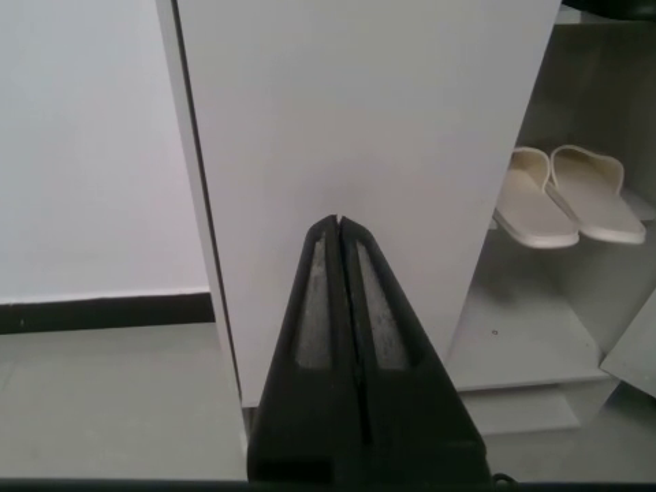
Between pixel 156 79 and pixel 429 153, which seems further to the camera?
pixel 156 79

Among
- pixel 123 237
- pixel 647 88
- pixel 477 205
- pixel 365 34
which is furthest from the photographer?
pixel 123 237

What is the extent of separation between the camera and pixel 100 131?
55.8 centimetres

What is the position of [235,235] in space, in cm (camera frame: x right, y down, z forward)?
(-7.2, -0.8, 34.8)

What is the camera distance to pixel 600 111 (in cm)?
59.0

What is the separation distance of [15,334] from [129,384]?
9.43 inches

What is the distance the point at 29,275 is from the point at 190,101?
0.576 m

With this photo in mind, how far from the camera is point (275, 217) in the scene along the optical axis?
34.4 cm

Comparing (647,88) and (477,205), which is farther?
(647,88)

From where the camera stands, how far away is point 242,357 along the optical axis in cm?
44.1

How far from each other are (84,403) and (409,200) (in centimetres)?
59.8

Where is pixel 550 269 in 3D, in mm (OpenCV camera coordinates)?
(341, 37, 708)

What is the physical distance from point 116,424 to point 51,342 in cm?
21.3

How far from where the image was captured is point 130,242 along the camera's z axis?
0.668 metres

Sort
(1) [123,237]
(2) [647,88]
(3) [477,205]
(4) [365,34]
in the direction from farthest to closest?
(1) [123,237] > (2) [647,88] > (3) [477,205] > (4) [365,34]

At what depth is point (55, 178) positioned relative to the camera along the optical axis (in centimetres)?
59.0

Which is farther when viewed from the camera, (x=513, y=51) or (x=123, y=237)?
(x=123, y=237)

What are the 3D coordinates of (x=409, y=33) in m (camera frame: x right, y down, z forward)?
(0.049, -0.130, 0.278)

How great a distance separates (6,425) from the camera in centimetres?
62.9

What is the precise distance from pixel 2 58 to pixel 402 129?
47.8 cm

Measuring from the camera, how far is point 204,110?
28.3 centimetres

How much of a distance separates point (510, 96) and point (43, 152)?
557 mm

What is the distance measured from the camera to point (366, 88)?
29.4 cm
